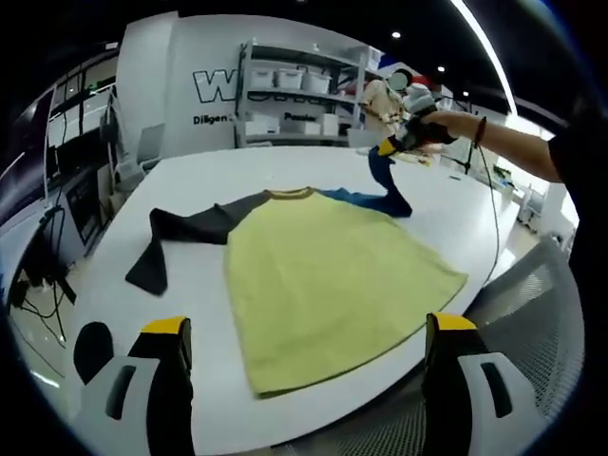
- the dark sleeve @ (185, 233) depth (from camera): 31.0 centimetres
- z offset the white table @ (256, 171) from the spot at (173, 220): 36.9 centimetres
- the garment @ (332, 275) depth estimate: 27.5 centimetres
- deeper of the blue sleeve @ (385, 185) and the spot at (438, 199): the spot at (438, 199)
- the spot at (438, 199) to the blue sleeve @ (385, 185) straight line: 34.1 centimetres
